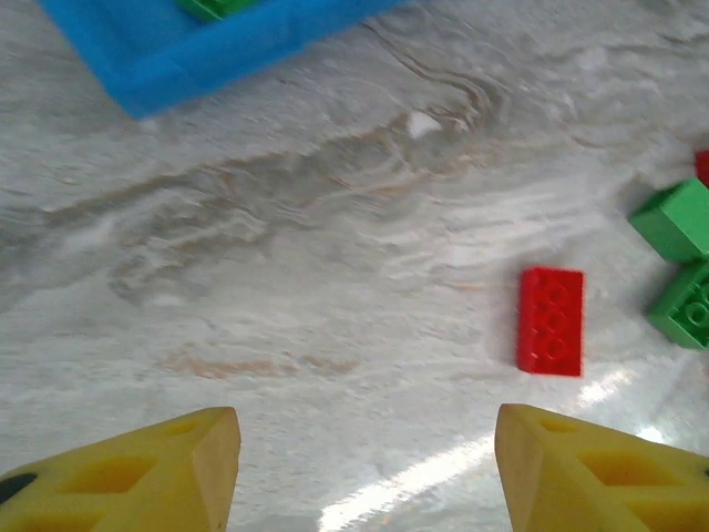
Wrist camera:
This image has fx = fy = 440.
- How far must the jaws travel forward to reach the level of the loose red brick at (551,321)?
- approx. 0.154 m
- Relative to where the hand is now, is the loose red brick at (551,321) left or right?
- right
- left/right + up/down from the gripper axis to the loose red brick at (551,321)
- right: 0.112 m / down: 0.071 m
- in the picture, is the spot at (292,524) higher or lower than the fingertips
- lower
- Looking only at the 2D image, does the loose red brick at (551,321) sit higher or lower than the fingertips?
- higher
